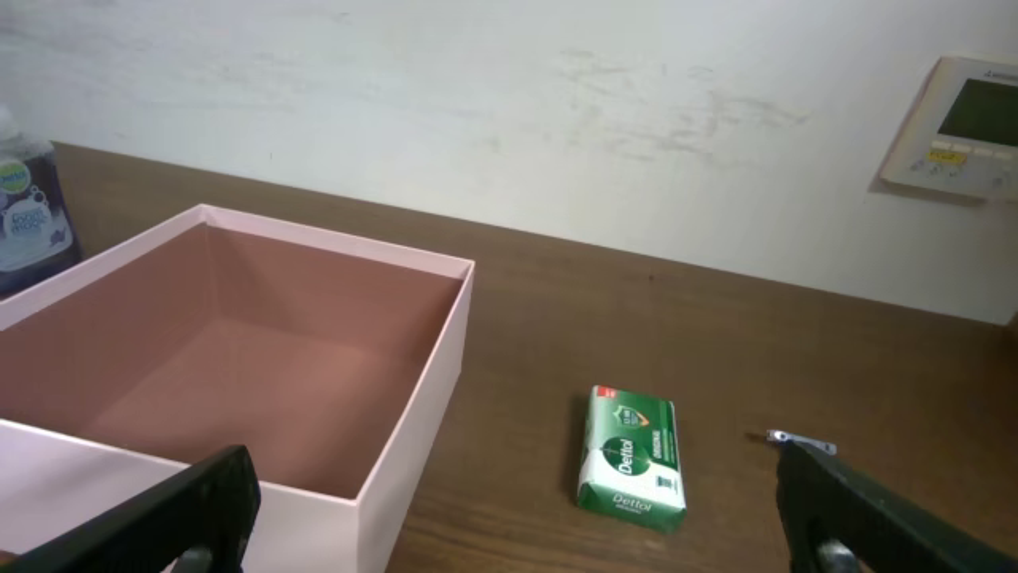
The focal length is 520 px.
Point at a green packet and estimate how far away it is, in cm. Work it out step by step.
Position in the image: (630, 476)
Edge pixels: (582, 452), (678, 465)
Span in the image = sqrt((678 - 582)**2 + (465 - 452)**2) = 97 px
True span ~ 5.6 cm
Depth = focal length * true span / span in the image = 520 * 5.6 / 97 = 30.0 cm
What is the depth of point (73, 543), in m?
0.06
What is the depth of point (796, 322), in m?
0.53
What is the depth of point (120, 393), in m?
0.30
